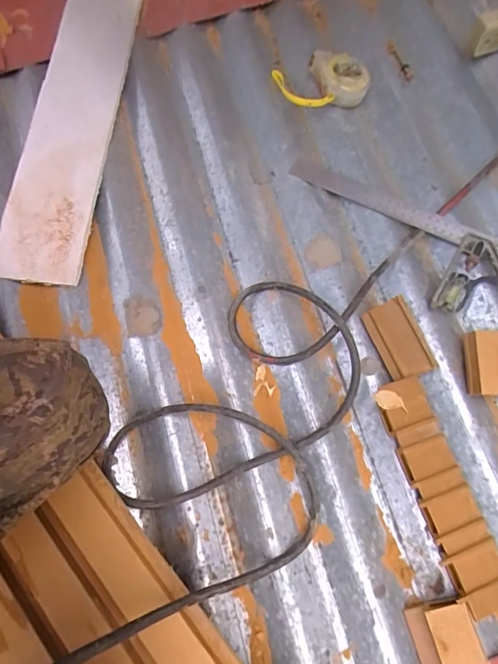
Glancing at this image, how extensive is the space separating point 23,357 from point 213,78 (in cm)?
47.2

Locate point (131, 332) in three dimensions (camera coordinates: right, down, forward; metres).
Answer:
(-0.136, 0.001, 0.506)

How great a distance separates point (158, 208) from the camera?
55.0 centimetres

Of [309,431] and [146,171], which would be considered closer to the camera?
[309,431]

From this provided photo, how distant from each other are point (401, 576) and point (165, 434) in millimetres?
274

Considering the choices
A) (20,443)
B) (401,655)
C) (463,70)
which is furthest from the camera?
(463,70)

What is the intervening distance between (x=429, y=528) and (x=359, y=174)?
40.1cm

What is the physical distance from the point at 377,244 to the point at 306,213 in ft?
0.300

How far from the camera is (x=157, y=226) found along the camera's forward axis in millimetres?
547

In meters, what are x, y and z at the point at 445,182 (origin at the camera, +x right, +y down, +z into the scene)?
(0.235, -0.179, 0.522)

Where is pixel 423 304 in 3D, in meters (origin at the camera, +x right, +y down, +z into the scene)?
(0.194, -0.030, 0.484)

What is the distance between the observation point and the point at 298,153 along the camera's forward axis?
0.550 meters

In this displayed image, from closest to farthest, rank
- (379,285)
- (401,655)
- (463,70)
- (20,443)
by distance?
1. (20,443)
2. (401,655)
3. (379,285)
4. (463,70)

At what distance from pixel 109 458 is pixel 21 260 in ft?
0.872

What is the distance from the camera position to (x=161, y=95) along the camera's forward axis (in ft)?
1.921

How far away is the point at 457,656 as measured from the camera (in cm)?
37.9

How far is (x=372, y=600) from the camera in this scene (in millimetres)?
408

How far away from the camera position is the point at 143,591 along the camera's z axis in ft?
1.234

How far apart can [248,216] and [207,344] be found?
0.545ft

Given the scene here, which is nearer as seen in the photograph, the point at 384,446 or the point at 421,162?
the point at 384,446

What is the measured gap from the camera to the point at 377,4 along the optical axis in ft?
1.954

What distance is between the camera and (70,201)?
1.803ft

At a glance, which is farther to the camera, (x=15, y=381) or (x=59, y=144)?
(x=59, y=144)
